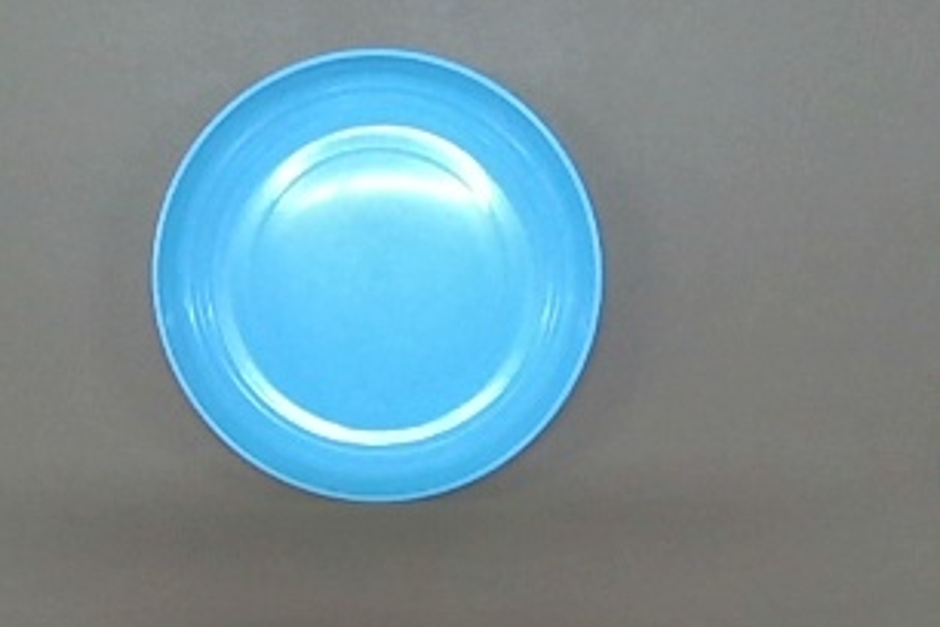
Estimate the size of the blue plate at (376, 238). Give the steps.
Physical size ≈ 19.7 cm
Opposite edges: (377, 50), (377, 499)
Size in the image = 499 - 50 = 449 px
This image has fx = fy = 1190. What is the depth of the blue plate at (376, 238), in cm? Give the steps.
Distance from the camera = focal length * physical size / size in the image = 1190 * 19.7 / 449 = 52.2 cm
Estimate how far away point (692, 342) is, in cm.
55.1
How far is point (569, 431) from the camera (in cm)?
55.8
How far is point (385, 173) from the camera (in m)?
0.533
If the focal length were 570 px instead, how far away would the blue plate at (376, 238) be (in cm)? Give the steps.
Distance from the camera = focal length * physical size / size in the image = 570 * 19.7 / 449 = 25.0 cm
